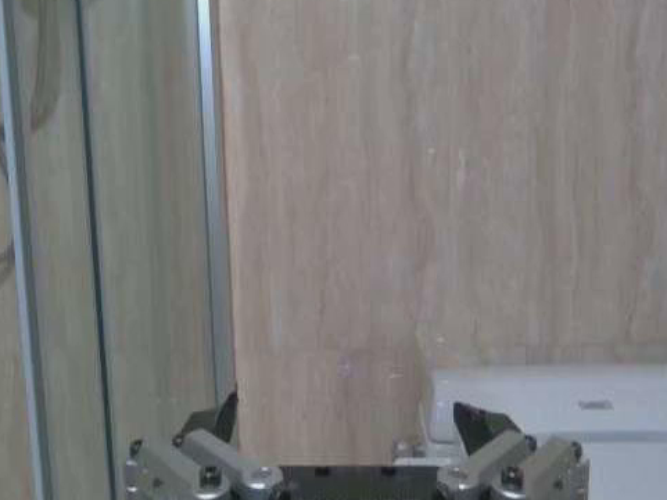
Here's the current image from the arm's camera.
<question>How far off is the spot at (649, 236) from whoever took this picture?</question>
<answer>31.5 in</answer>
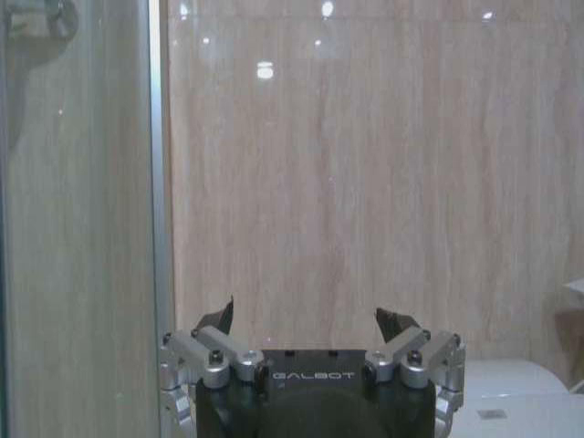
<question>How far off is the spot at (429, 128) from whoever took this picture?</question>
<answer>27.8 in</answer>
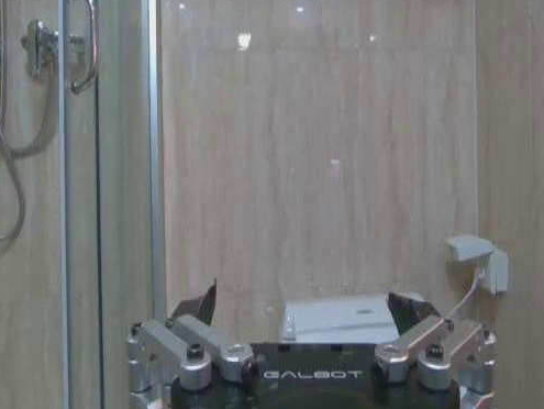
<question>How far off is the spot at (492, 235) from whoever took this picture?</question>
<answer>43.1 in</answer>
